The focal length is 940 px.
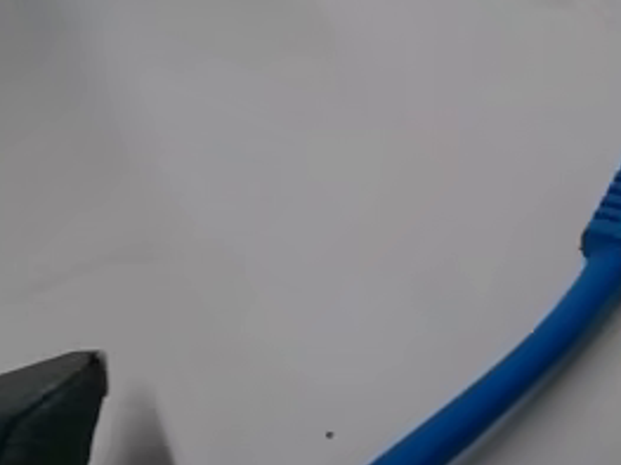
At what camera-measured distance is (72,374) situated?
0.285ft

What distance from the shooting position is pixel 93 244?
12.9 cm

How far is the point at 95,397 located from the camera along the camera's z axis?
9.0 centimetres

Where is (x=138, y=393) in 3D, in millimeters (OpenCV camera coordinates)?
(-21, 20, 113)

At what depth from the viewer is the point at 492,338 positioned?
11.2cm

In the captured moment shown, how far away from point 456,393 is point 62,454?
0.155ft

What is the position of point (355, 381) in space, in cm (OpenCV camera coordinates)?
(0.5, 1.8, 11.0)

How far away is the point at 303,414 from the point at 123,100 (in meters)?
0.064

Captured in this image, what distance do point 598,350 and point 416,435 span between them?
1.03 inches

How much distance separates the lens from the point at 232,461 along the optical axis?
0.105 metres

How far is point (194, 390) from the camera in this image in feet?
0.366

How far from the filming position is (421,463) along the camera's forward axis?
0.317ft

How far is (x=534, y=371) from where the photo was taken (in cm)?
10.4
